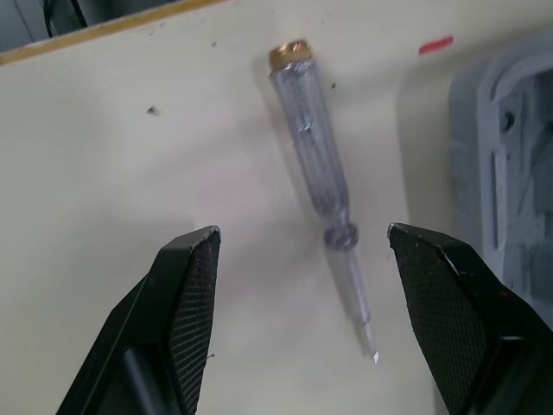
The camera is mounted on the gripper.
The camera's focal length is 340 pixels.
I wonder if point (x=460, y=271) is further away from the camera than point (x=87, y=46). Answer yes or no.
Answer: No
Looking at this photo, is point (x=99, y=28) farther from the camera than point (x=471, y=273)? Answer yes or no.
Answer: Yes
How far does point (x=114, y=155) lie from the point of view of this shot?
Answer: Roughly 10.8cm
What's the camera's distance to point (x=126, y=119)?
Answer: Roughly 10.6cm
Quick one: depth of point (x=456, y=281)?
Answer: Roughly 6.7cm
